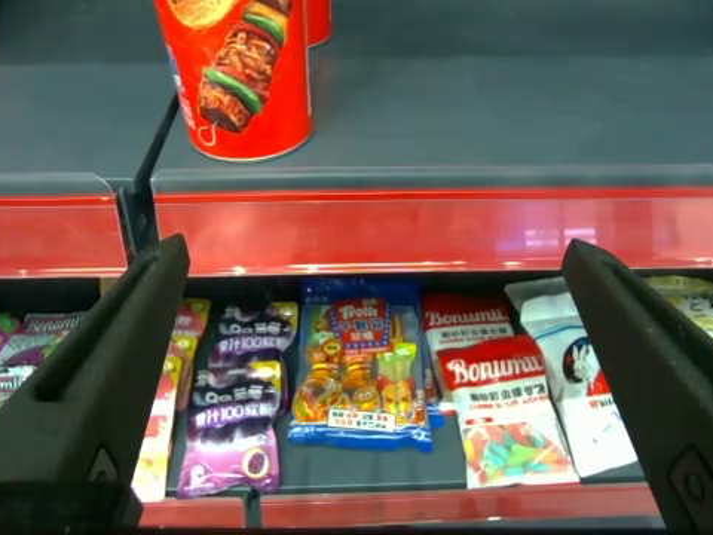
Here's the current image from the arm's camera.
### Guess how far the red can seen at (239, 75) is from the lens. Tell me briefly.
It's 0.212 metres away.

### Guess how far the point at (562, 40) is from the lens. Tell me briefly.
It's 0.361 metres away.

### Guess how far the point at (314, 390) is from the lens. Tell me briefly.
It's 0.567 metres away.

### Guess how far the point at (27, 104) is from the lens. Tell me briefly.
It's 0.286 metres away.

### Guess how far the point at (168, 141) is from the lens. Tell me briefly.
It's 0.255 metres away.

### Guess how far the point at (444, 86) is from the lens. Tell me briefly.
It's 0.303 metres away.

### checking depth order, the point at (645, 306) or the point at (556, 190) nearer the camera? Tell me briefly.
Going with the point at (645, 306).

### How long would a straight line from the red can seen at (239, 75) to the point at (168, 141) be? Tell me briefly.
They're about 0.067 metres apart.

